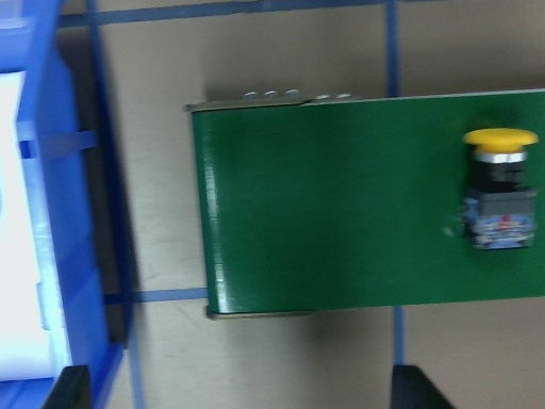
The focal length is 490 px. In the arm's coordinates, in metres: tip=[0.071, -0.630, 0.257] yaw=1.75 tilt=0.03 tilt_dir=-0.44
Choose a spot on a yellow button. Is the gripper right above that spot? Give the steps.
Yellow button: at (489, 140)
Spot straight below the gripper: (231, 242)
Offset right in the picture: about 0.168 m
Offset up in the picture: about 0.068 m
Picture right, in the arm's axes = (cos(yaw), sin(yaw)) = (cos(1.75), sin(1.75)) = (-0.178, 0.984)
Picture up, in the arm's axes = (-sin(yaw), cos(yaw)) = (-0.984, -0.178)
Move = offset right * picture right + offset up * picture up = 0.168 * (-0.178, 0.984) + 0.068 * (-0.984, -0.178) = (-0.097, 0.153) m
New position = tip + move = (0.071, -0.630) + (-0.097, 0.153) = (-0.026, -0.477) m
Length of the move = sqrt((-0.097)^2 + 0.153^2) = 0.181 m
Lined up (within 0.02 m)? 0.181 >= 0.02, so no
